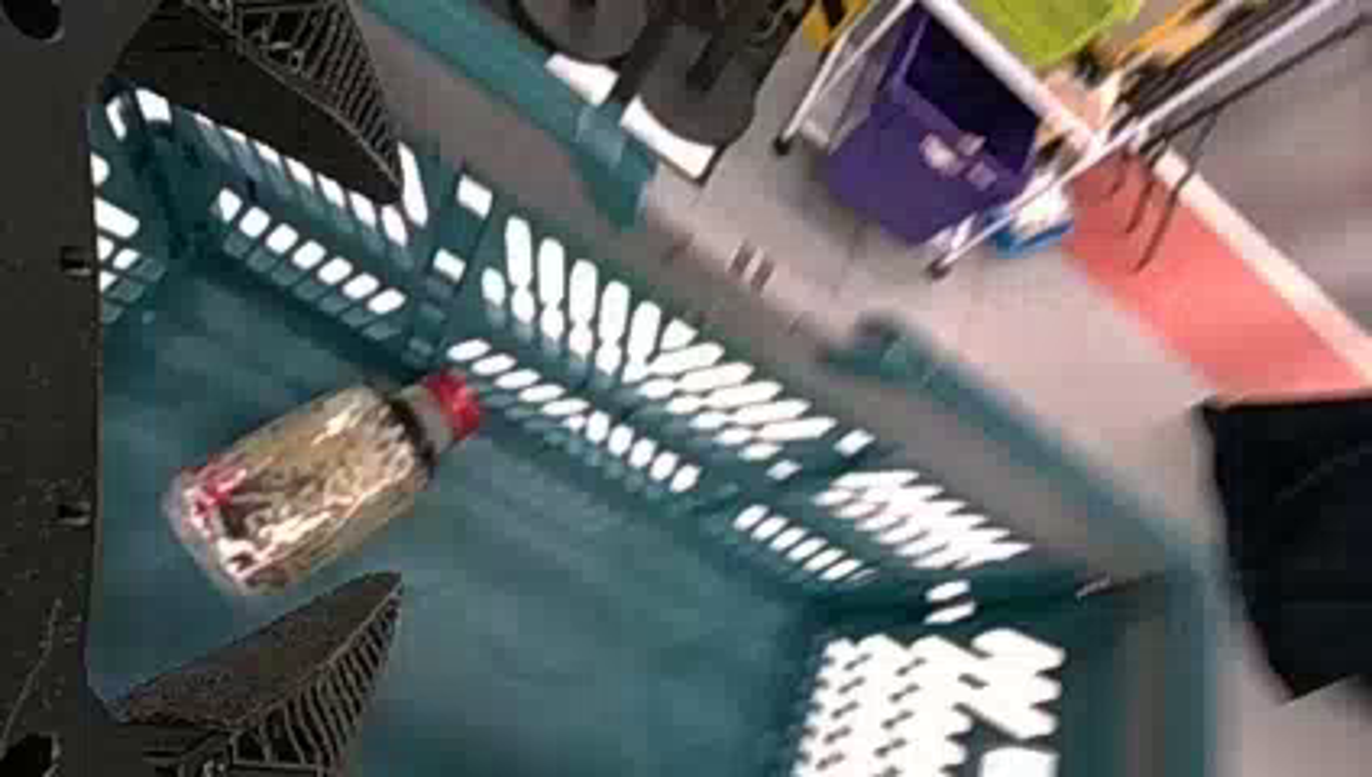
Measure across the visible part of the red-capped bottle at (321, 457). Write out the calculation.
Actual size ≈ 6.6 cm
Edge pixels: (294, 411), (368, 536)
Apparent size = √((368 - 294)² + (536 - 411)²) = 145 px
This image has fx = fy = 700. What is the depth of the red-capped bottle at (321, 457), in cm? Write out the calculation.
Depth = focal length × actual size / apparent size = 700 × 6.6 / 145 = 31.9 cm
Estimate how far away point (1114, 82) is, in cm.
163.7
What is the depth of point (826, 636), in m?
0.453
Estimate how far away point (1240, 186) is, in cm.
243.8
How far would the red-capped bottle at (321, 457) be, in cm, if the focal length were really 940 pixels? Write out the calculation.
Depth = focal length × actual size / apparent size = 940 × 6.6 / 145 = 42.8 cm
